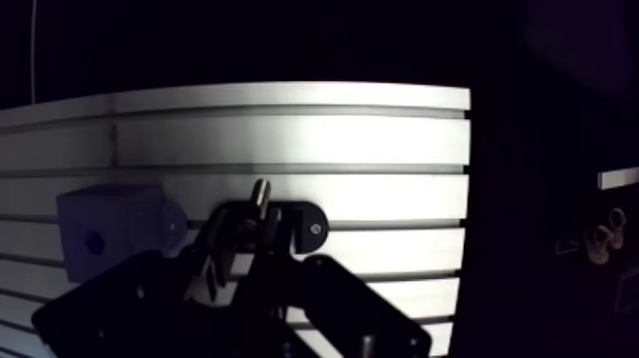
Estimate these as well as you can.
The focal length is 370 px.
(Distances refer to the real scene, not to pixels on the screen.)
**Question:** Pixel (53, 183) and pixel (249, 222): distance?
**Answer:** Roughly 27.7cm in a straight line.

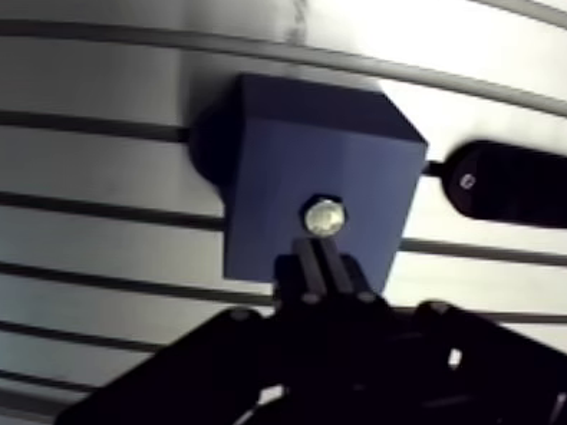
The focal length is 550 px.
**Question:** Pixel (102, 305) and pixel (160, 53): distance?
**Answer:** Roughly 16.2cm in a straight line.

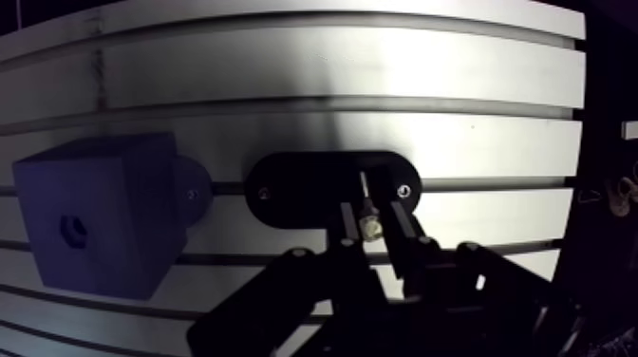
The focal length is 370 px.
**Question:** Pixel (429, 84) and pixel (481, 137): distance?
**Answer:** Roughly 4.8cm in a straight line.

